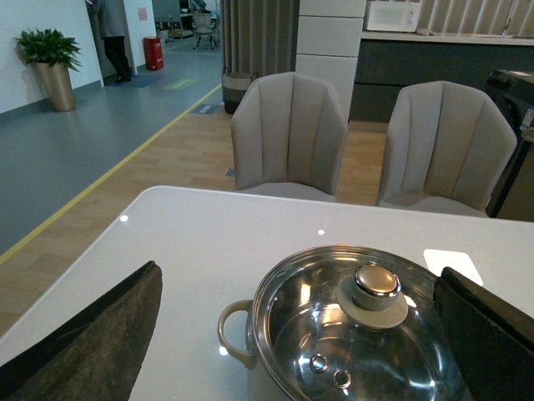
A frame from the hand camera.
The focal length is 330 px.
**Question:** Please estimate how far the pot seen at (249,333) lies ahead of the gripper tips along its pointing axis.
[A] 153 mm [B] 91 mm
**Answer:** [A]

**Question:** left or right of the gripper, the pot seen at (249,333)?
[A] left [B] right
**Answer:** [A]

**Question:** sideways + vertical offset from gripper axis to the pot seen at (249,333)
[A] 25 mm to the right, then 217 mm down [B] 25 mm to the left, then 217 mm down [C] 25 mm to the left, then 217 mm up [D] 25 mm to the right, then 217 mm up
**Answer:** [B]

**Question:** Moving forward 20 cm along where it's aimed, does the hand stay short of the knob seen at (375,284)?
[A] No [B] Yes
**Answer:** [A]

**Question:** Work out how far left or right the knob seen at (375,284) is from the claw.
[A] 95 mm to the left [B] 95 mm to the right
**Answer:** [B]

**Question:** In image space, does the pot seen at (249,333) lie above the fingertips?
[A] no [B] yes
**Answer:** [A]

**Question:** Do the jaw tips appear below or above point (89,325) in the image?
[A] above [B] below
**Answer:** [A]

